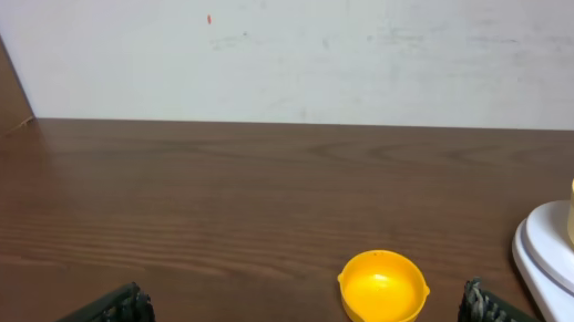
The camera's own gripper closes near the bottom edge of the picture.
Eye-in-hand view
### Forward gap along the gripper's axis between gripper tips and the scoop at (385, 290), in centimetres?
Around 15.5 cm

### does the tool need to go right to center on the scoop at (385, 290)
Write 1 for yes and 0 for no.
1

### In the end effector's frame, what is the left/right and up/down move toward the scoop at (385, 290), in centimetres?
Right by 6.4 cm / down by 13.7 cm

